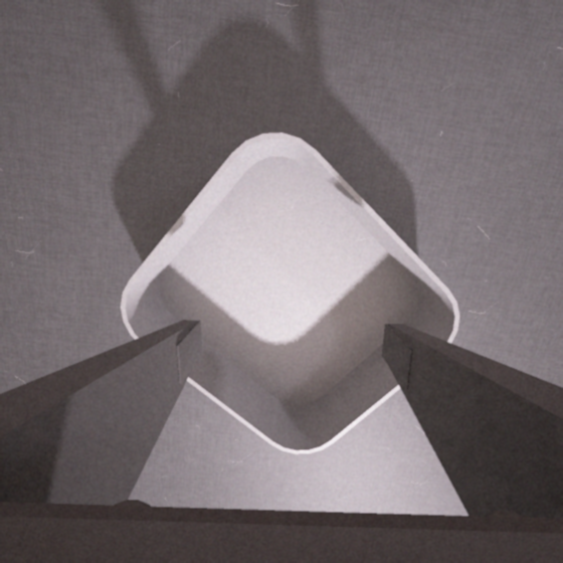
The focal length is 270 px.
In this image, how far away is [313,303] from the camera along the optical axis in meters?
0.19

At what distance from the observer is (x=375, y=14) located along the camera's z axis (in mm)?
152

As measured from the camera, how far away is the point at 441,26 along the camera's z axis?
153mm

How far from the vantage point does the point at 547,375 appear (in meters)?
0.21

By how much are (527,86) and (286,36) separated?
5.77 inches

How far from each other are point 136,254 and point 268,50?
6.05 inches

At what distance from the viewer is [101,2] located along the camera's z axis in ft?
0.50

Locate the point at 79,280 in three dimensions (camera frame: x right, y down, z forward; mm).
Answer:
(-146, 0, 194)

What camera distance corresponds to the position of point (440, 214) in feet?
0.59

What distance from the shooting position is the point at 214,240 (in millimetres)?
182

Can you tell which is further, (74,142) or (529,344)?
(529,344)

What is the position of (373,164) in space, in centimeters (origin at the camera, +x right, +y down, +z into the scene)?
(5.9, -7.5, 17.2)

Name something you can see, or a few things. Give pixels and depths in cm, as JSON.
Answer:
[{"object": "tray", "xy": [288, 294], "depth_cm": 19.2}]

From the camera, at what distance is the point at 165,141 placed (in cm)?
17.0

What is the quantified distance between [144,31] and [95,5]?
29mm

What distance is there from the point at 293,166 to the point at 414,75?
0.09 metres

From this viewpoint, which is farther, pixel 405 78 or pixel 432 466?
pixel 432 466
